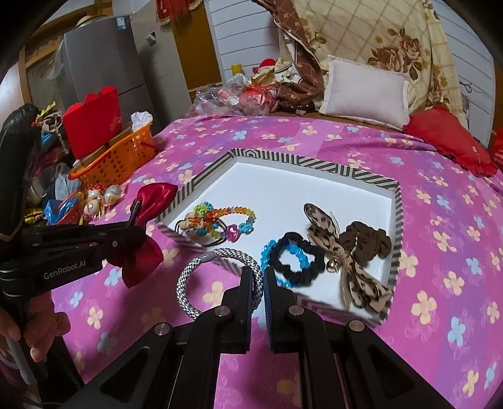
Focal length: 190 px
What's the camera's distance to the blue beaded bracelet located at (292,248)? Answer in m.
Somewhere near 0.230m.

